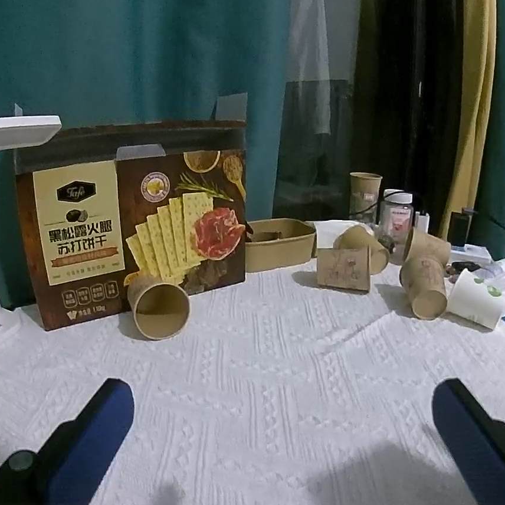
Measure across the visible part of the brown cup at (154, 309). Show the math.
True size ≈ 7.8 cm
Endpoints: (143, 337), (166, 281)
Apparent size = √((166 - 143)² + (337 - 281)²) = 61 px
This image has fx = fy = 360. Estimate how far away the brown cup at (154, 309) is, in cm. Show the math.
Distance = focal length × true size / apparent size = 360 × 7.8 / 61 = 46.0 cm
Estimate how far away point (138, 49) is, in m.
0.47
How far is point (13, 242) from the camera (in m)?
0.46
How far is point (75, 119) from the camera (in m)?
0.45
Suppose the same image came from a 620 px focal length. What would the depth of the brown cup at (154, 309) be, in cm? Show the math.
Distance = focal length × true size / apparent size = 620 × 7.8 / 61 = 79.3 cm
